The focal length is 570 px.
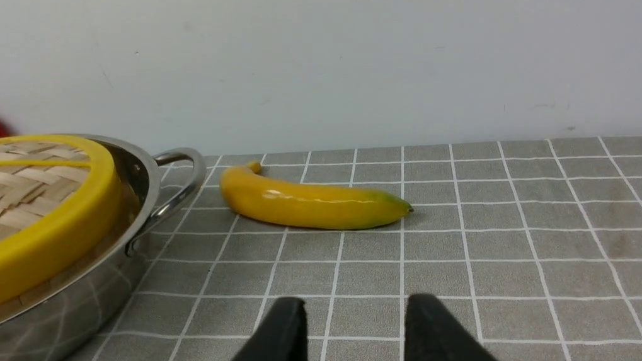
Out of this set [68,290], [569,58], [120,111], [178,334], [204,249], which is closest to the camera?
[68,290]

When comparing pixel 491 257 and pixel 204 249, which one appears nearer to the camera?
pixel 491 257

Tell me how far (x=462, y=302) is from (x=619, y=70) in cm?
29.6

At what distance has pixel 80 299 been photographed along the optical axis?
1.102 feet

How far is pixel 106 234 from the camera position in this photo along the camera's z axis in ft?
1.210

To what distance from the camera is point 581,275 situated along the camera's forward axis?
38.2 cm

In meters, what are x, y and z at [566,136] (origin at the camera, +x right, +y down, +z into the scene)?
(0.243, -0.044, 0.564)

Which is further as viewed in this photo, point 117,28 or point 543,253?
point 117,28

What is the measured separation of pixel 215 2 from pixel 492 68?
0.264m

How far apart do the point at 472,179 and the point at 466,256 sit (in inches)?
4.48

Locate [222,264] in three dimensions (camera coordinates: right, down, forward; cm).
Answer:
(-7.5, 6.5, 44.0)

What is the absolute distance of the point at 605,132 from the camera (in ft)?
1.824

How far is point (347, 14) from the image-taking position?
0.523 meters

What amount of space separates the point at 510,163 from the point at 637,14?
165 millimetres

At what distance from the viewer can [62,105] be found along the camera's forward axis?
1.965ft

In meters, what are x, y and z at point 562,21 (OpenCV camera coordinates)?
(0.214, -0.140, 0.505)

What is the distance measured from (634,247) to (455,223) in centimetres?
12.6

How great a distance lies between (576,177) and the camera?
1.614ft

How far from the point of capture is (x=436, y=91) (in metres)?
0.551

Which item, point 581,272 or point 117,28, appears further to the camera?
point 117,28

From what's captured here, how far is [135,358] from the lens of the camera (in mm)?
364

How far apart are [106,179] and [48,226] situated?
2.26 inches

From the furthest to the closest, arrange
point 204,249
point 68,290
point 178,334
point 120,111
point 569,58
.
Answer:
point 120,111 → point 569,58 → point 204,249 → point 178,334 → point 68,290
